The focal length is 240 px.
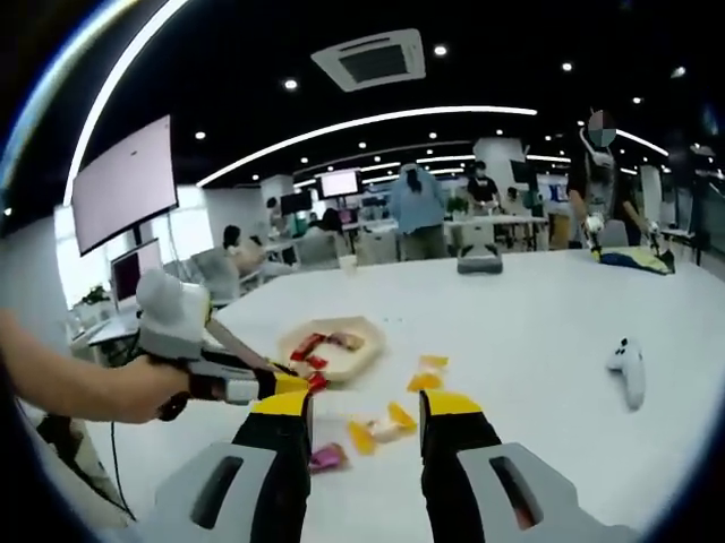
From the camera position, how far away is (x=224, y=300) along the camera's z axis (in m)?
1.87

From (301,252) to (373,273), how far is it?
1474mm

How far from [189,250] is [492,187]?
18.982 feet

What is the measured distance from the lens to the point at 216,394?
16.4 centimetres

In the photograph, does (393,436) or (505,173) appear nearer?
(393,436)

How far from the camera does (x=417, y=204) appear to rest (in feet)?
6.83

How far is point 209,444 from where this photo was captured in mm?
226

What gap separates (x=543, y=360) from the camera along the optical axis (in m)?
0.30

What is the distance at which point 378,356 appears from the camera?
0.42 metres

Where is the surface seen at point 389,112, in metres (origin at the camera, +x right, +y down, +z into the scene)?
(0.339, -2.601, 3.041)

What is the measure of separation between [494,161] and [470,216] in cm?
278.0

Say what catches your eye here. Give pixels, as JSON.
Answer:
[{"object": "white controller", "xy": [627, 369]}, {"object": "tray", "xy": [365, 346]}]

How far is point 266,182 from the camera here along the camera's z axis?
4977 millimetres

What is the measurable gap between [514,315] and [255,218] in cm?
578.4

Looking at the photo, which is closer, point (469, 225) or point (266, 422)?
point (266, 422)

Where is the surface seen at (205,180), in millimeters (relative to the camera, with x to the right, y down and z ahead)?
(-3449, -2136, 3938)

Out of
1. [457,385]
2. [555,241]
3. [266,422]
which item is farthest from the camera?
[555,241]

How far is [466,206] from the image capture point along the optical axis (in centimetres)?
289.2
